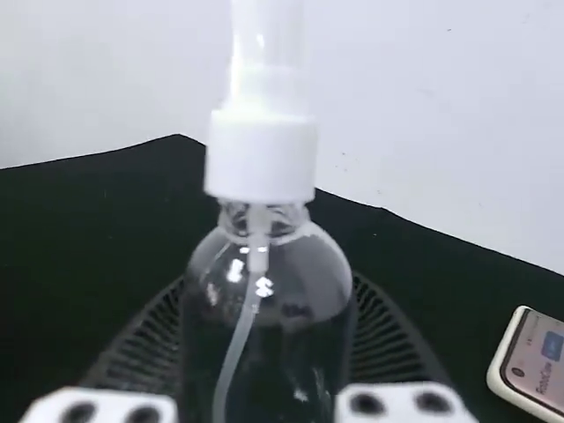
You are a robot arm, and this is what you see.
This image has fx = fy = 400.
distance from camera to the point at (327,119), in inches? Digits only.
15.1
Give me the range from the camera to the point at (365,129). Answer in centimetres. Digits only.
36.3
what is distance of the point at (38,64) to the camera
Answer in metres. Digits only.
0.707
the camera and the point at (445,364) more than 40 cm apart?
No
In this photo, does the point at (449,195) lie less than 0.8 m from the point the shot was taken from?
Yes
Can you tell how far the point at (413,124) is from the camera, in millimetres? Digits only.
338
